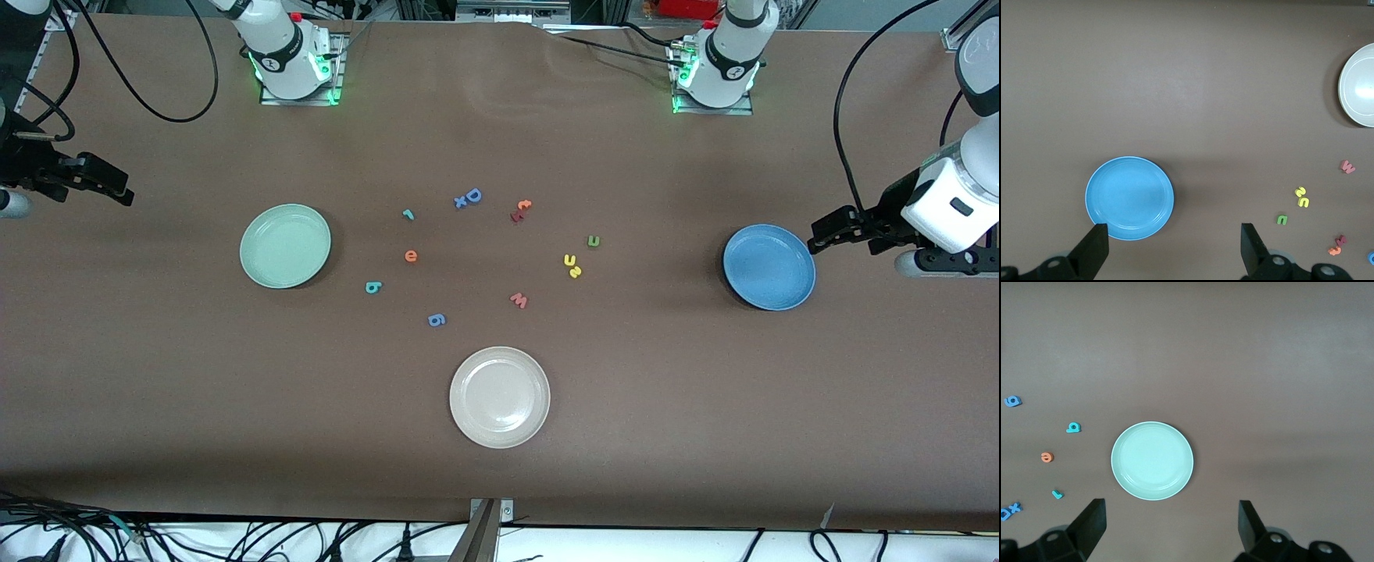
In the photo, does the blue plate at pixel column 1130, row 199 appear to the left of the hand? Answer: yes
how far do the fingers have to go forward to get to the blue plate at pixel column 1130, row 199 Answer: 360 millimeters
